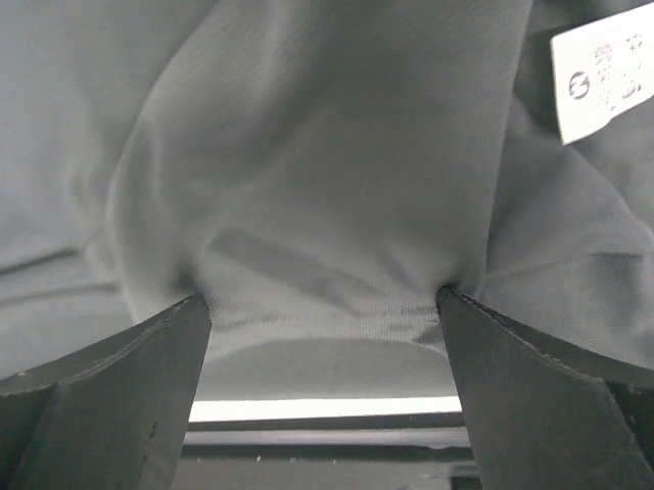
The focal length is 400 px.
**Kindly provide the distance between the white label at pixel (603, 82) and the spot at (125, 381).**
152 mm.

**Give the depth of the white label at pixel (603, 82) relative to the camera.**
118 mm.

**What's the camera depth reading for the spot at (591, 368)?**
74 mm.

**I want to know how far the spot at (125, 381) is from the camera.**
87 mm.

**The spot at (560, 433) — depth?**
73 mm.

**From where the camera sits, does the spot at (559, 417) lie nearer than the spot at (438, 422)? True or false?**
True.

